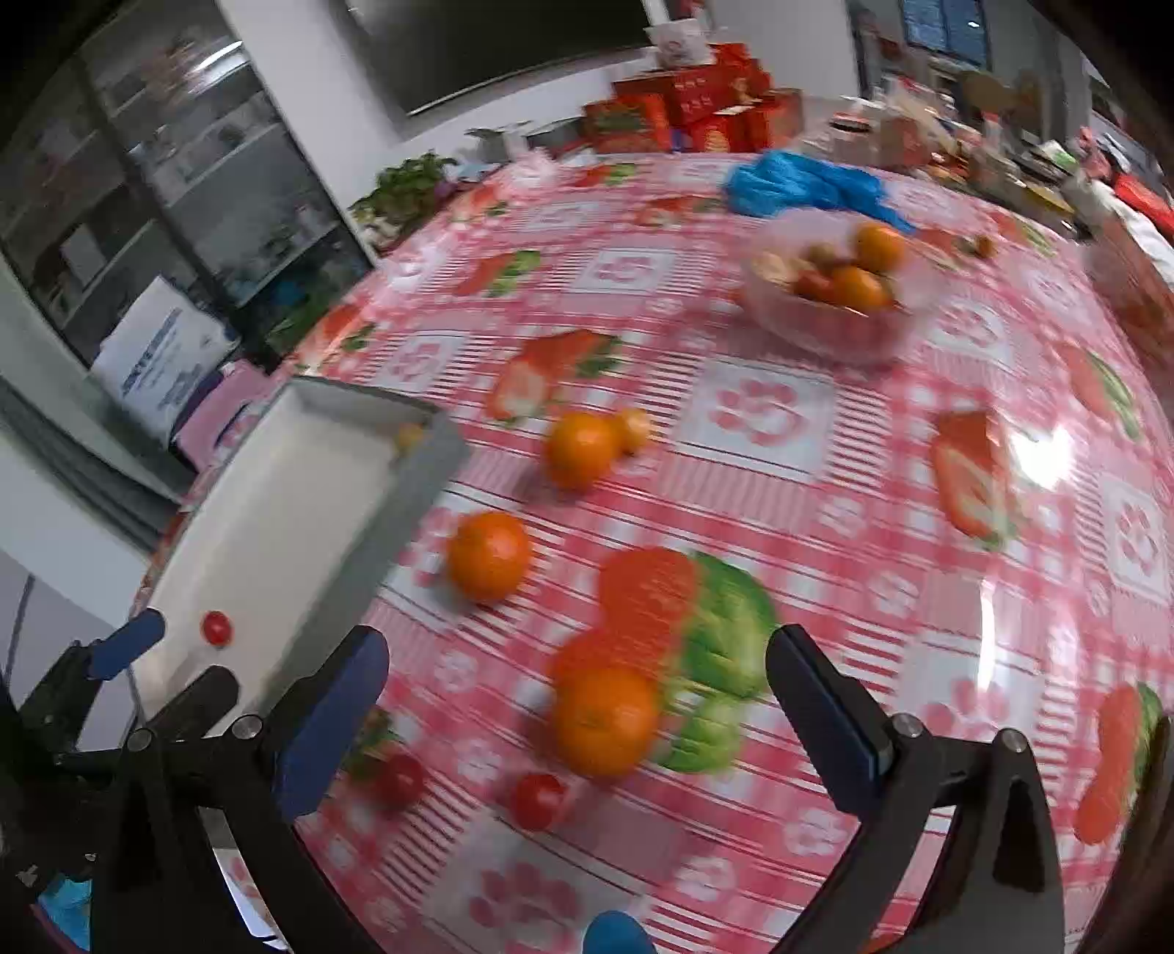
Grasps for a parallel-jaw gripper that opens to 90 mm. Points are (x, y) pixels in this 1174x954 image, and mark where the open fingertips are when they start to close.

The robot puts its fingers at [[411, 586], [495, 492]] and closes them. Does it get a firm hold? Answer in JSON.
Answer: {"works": false, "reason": "misses"}

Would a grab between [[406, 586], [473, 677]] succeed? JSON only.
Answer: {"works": false, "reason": "misses"}

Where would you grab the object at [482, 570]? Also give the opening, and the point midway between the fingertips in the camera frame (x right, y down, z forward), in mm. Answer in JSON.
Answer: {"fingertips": [[455, 618], [550, 517]], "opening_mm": 60, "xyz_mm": [-31, 28, 190]}

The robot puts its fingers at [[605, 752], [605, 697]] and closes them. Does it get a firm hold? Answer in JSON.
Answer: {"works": false, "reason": "too_narrow"}

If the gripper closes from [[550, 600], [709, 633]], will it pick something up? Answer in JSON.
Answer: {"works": false, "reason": "misses"}

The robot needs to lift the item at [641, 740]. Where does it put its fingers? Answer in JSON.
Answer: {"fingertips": [[601, 793], [608, 658]]}

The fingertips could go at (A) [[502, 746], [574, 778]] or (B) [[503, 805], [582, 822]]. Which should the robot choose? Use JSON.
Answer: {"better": "B", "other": "blocked"}

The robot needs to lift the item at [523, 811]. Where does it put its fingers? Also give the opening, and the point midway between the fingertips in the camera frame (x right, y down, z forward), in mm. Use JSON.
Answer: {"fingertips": [[499, 779], [594, 820]], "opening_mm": 39, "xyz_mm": [-11, 107, 136]}

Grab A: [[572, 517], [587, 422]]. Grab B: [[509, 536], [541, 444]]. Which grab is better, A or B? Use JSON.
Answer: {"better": "A", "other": "slips"}

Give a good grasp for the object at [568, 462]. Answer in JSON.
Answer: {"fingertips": [[528, 462], [652, 474]]}

